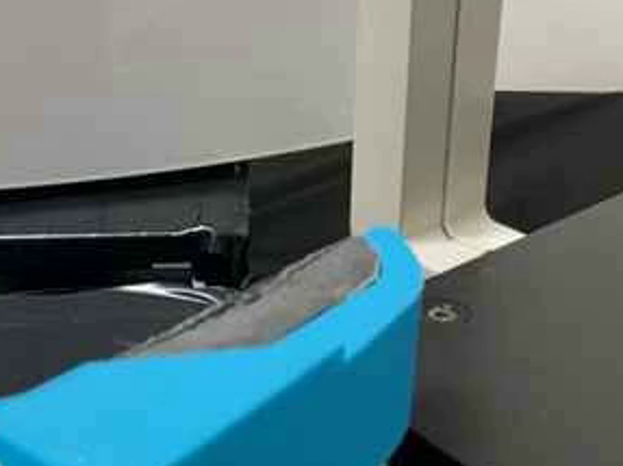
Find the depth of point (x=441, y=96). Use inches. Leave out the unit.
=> 11.5
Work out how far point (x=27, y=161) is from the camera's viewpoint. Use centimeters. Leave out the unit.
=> 36.1
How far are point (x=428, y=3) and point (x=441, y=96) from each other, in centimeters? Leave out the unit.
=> 3.0
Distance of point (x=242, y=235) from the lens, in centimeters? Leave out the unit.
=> 34.4
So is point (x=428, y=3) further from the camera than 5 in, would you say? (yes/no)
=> yes
